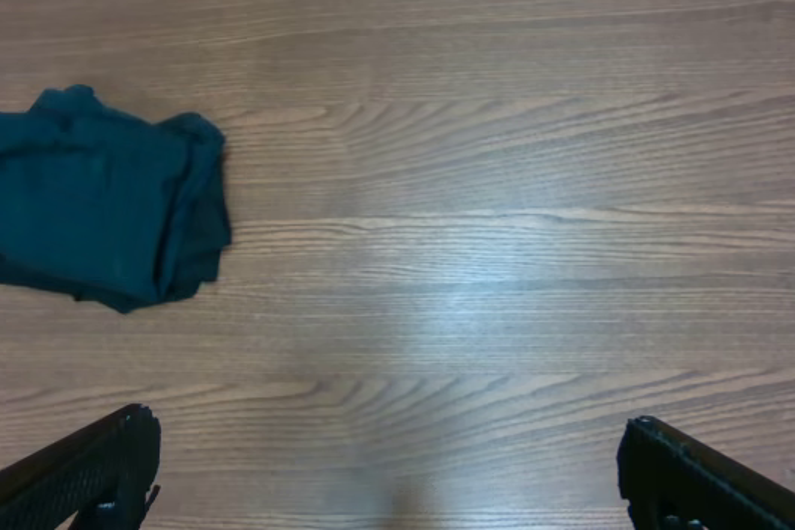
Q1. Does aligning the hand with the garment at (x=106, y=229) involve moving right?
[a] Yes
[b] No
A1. b

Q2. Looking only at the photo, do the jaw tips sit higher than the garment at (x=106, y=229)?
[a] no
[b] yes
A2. a

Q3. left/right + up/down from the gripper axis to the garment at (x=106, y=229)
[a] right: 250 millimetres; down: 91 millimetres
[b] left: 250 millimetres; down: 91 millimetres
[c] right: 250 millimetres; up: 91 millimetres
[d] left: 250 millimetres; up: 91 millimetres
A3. b

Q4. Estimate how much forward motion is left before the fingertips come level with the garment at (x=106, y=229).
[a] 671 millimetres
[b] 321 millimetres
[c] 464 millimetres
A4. b

